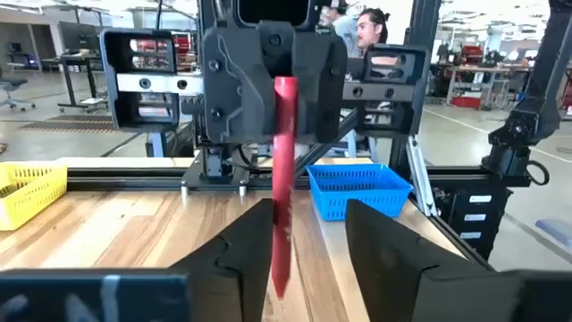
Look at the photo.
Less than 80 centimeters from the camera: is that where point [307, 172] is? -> Yes.
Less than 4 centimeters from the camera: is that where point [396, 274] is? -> No.
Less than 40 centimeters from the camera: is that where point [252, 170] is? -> No.
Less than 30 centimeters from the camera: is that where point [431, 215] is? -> No.
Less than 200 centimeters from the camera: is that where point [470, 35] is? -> No.
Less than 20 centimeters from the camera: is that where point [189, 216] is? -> No.
